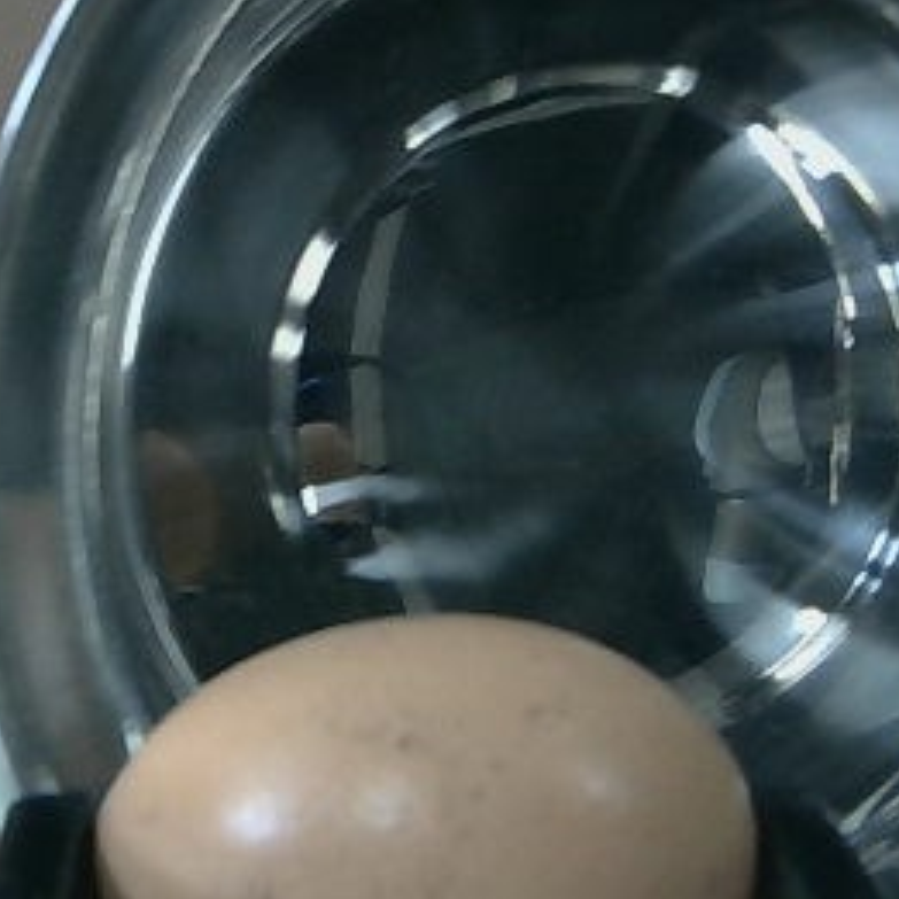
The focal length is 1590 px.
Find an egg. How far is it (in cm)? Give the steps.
Pixel: (425, 862)
Opposite edges: (98, 868), (752, 868)
Size in the image = 752 - 98 = 654 px
Real size ≈ 5.8 cm
Distance from the camera = focal length · real size / size in the image = 1590 · 5.8 / 654 = 14.1 cm
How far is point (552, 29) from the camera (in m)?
0.303
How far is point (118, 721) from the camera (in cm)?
21.7
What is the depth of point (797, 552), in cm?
32.2
